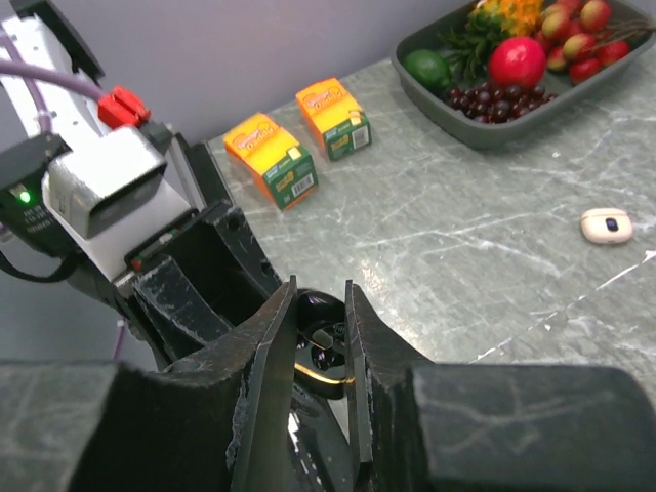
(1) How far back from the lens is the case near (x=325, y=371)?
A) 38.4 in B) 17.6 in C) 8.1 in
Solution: C
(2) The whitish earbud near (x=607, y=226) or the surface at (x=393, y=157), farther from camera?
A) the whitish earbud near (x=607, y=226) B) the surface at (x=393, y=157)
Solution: B
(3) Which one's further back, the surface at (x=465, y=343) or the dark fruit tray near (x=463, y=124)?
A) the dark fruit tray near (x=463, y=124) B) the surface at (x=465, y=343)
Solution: A
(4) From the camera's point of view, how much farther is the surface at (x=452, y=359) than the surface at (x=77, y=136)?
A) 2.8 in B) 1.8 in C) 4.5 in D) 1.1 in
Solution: C
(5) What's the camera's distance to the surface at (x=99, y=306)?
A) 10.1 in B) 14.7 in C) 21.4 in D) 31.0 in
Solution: C
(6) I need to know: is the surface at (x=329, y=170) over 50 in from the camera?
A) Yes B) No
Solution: B
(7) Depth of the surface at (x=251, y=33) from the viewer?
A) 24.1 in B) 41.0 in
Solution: A
